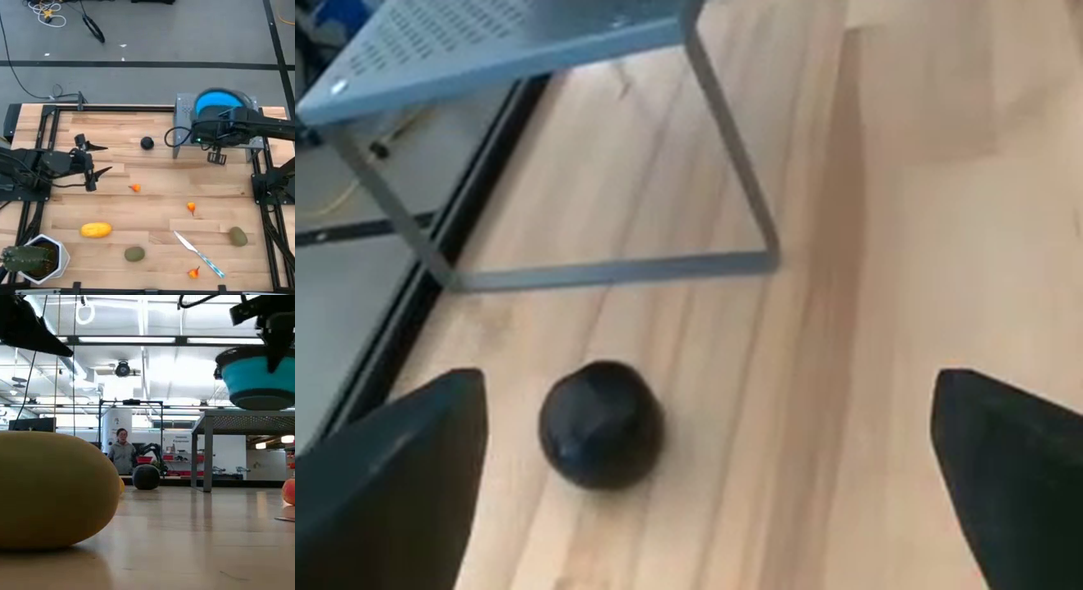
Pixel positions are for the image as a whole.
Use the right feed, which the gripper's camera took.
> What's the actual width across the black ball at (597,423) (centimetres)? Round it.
Approximately 6 centimetres.
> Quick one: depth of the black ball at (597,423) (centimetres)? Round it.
Approximately 36 centimetres.
